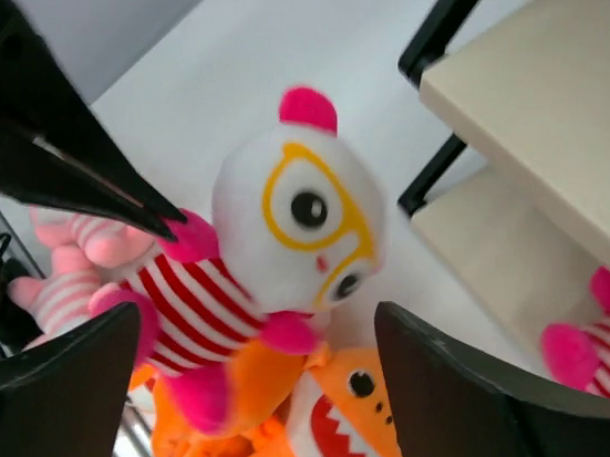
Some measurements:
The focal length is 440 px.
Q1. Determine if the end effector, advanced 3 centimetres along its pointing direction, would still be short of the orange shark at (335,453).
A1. no

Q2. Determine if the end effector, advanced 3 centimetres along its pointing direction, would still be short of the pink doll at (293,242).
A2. yes

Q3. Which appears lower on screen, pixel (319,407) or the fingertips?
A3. Pixel (319,407) is lower in the frame.

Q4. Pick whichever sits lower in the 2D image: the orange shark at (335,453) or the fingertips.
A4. The orange shark at (335,453) is lower in the 2D image.

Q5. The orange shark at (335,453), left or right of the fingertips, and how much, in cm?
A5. That's 5.6 centimetres to the right.

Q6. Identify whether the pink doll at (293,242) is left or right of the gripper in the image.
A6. Right.

